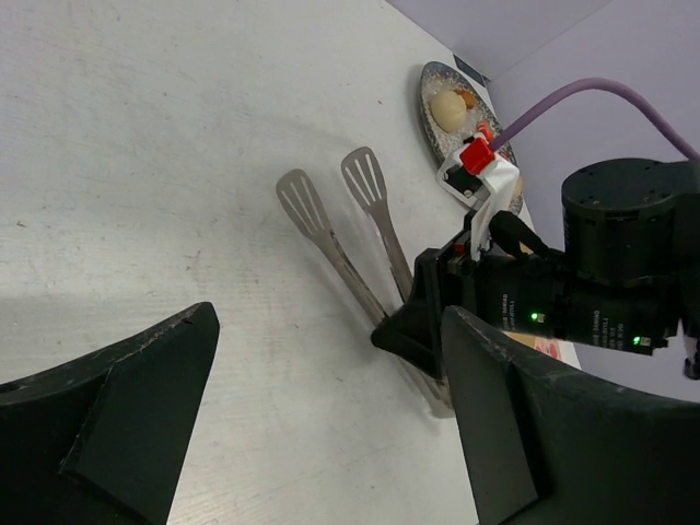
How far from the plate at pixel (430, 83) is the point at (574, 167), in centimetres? ~34.1 cm
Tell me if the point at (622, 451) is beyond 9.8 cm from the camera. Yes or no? No
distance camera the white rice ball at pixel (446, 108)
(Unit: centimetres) ~60.1 cm
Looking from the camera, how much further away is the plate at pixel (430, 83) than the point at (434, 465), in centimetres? ~24.1 cm
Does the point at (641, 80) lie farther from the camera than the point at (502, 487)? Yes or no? Yes
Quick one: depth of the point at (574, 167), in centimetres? ~77.9 cm
